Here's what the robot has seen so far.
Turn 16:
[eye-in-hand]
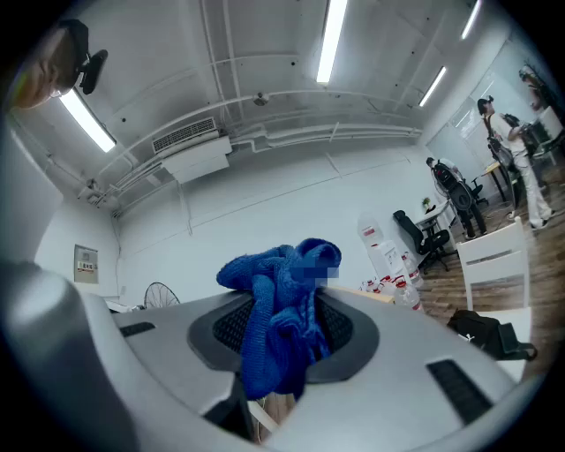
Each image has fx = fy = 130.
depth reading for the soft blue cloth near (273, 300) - 0.08 metres
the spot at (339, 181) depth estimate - 2.24 metres
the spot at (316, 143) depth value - 2.55 metres
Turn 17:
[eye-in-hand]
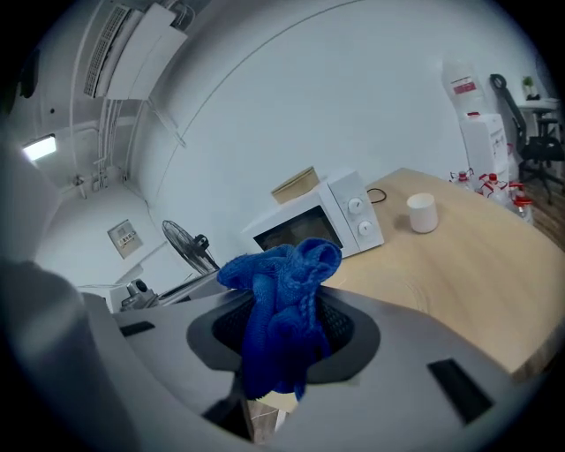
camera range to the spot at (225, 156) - 1.12 metres
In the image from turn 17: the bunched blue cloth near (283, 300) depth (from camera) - 0.08 metres
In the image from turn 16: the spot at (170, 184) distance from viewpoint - 2.07 metres
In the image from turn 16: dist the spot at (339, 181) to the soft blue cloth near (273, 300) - 2.53 metres
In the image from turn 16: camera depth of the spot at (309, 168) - 2.32 metres
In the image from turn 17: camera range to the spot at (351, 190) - 0.31 metres
